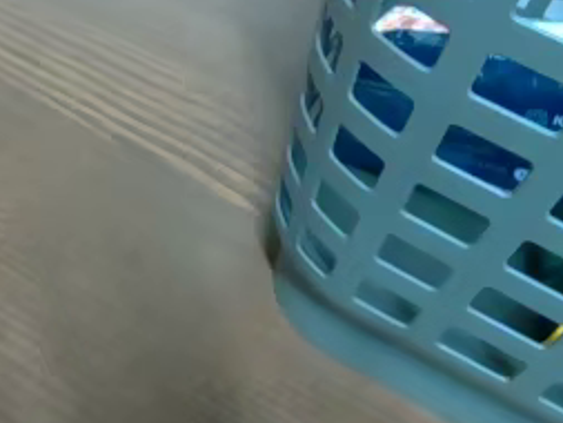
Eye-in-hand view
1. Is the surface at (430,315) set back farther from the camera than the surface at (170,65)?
no
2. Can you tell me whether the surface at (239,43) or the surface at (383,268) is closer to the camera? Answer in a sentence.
The surface at (383,268) sits closer.
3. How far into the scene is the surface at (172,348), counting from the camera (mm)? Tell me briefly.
About 269 millimetres from the camera.
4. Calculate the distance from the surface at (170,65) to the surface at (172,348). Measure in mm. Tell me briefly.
Estimated: 182 millimetres.
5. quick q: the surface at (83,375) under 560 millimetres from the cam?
yes
